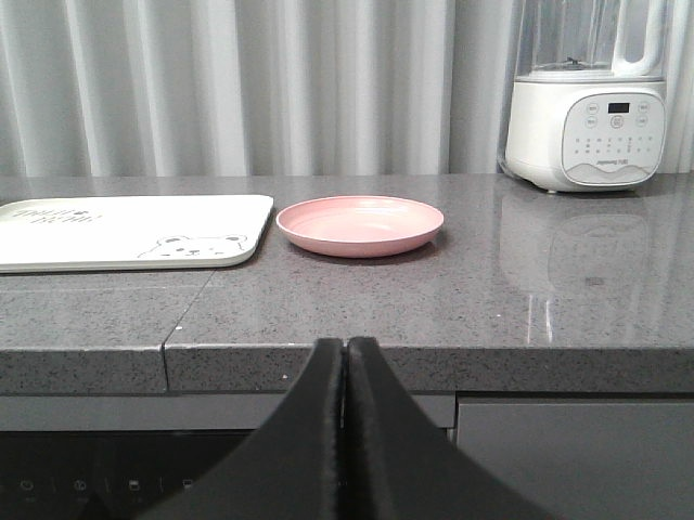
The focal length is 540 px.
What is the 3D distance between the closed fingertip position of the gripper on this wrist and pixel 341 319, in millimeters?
330

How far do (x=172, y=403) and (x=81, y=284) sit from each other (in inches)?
6.78

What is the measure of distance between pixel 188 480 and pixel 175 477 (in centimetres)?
1.1

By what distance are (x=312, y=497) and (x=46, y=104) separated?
114.5 cm

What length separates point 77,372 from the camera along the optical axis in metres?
0.417

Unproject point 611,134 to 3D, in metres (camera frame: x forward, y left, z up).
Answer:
(0.770, -0.374, 0.156)

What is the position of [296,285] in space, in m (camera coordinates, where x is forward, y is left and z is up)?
(0.515, 0.048, -0.039)

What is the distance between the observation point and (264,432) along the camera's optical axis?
79 millimetres

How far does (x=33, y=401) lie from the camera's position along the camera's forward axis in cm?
43.6

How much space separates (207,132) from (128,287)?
574 mm

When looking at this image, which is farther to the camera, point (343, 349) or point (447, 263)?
point (447, 263)

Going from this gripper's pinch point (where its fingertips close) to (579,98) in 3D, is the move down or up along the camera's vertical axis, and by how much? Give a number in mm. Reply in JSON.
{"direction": "up", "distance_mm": 235}

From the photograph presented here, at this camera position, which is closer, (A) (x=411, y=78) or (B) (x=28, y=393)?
(B) (x=28, y=393)

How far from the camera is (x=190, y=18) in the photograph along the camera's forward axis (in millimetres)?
966

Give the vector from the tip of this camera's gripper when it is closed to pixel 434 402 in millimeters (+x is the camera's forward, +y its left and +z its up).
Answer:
(315, -70, -97)

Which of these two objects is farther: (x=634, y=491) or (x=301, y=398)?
(x=634, y=491)

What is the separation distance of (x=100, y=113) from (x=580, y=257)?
0.868 metres

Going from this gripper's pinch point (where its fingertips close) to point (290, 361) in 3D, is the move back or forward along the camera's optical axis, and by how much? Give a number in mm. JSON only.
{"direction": "forward", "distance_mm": 292}

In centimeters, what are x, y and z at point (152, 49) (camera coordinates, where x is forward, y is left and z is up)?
(95.7, 34.4, 34.6)

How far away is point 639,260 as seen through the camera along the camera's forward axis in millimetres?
567

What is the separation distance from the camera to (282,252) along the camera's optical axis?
601 millimetres

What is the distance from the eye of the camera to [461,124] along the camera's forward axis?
1.034 meters

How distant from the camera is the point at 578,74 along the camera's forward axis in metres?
0.776

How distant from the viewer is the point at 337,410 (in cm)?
8.9

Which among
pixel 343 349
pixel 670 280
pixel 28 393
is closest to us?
pixel 343 349

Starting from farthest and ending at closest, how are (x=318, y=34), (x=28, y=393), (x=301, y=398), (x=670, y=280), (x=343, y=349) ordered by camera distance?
(x=318, y=34) → (x=670, y=280) → (x=28, y=393) → (x=343, y=349) → (x=301, y=398)

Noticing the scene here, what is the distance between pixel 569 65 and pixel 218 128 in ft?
2.014
